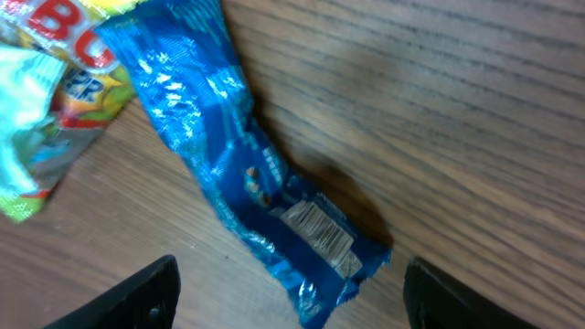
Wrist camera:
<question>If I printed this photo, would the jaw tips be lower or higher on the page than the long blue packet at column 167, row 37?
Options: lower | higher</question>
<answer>lower</answer>
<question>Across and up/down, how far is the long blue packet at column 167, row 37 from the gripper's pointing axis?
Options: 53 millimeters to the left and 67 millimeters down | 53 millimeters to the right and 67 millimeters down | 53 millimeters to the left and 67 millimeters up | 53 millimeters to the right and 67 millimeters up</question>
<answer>53 millimeters to the left and 67 millimeters up</answer>
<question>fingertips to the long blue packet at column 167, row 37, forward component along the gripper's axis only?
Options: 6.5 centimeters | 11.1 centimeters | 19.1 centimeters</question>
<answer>6.5 centimeters</answer>
